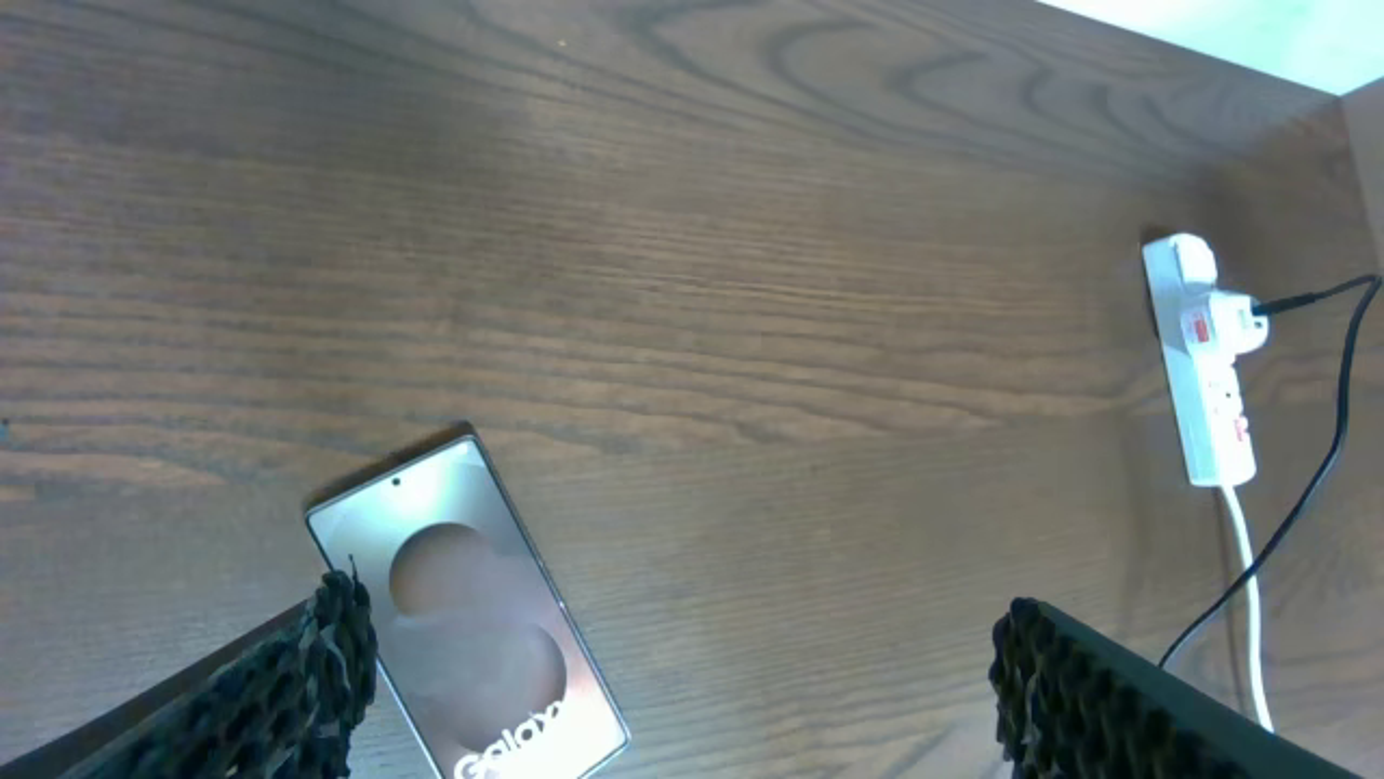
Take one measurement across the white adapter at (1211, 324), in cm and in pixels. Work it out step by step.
Real size ≈ 20.1 cm
Edge pixels: (1194, 237), (1244, 481)
Apparent size = √((1244 − 1194)² + (481 − 237)²) = 249 px
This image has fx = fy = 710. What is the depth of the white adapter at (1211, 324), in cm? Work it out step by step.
Distance from the camera = focal length × real size / apparent size = 710 × 20.1 / 249 = 57.3 cm
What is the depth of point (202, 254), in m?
0.29
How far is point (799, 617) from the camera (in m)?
0.39
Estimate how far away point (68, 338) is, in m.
0.27
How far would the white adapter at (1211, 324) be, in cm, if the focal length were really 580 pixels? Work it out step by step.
Distance from the camera = focal length × real size / apparent size = 580 × 20.1 / 249 = 46.8 cm
